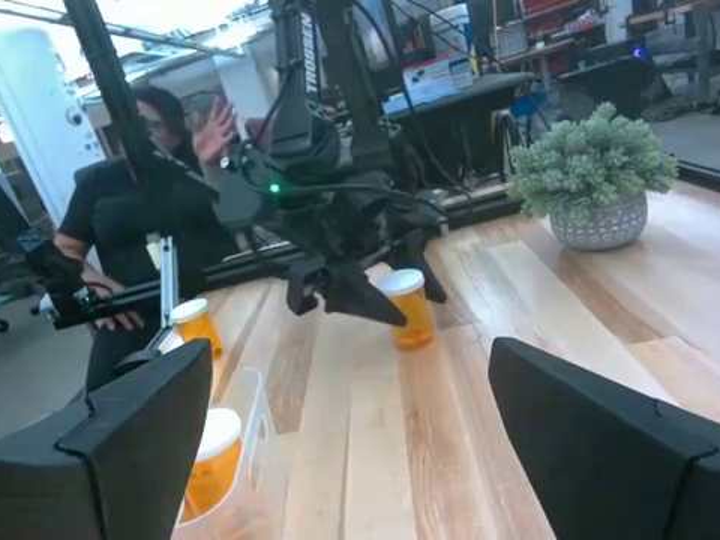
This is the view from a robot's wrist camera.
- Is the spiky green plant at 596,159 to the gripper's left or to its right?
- right
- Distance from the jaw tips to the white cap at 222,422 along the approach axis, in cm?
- approximately 16.2 centimeters
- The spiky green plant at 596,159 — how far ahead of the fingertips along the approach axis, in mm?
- approximately 365 millimeters
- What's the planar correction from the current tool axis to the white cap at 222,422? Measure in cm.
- left: 6.5 centimeters, down: 14.2 centimeters
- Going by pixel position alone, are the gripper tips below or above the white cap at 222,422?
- above
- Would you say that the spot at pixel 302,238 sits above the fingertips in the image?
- yes
